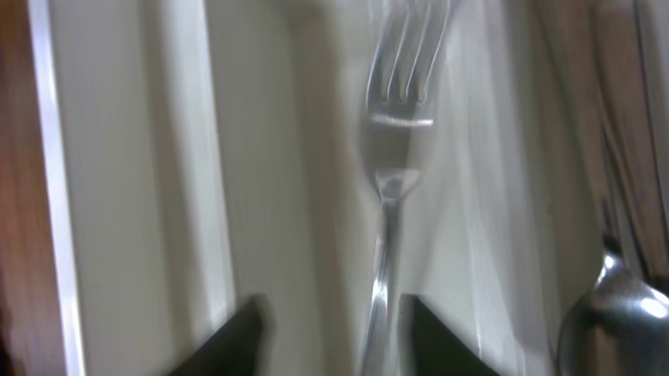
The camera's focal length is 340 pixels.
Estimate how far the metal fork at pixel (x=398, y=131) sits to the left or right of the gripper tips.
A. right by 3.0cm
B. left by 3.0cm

A.

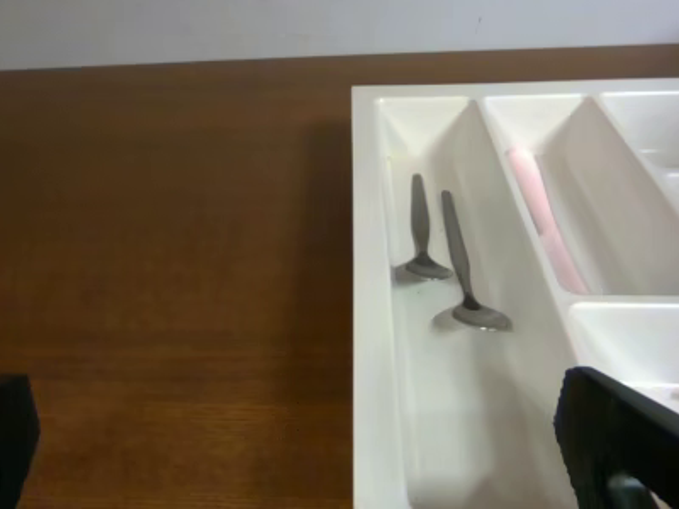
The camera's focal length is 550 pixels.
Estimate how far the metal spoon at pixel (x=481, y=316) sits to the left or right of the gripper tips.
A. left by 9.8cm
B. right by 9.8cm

B.

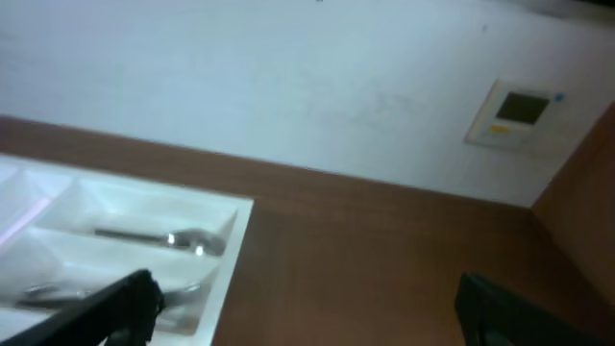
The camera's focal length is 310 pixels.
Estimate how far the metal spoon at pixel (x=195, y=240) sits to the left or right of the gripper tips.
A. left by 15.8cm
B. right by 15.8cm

A.

